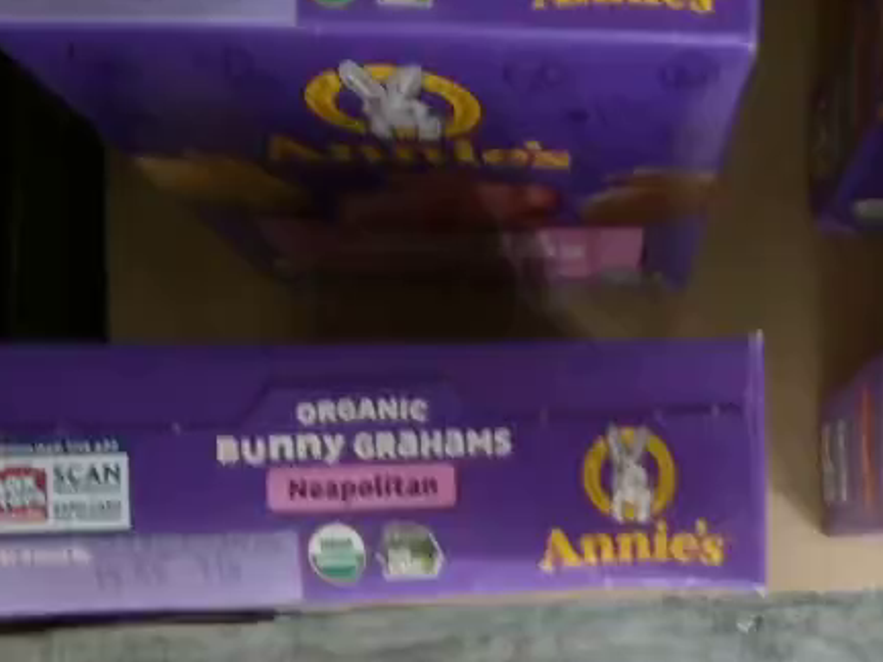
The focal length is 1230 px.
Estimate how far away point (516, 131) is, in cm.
26.1
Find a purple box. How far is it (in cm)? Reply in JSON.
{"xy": [140, 477], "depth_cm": 20.8}
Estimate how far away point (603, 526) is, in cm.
20.8
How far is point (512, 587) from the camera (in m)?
0.209
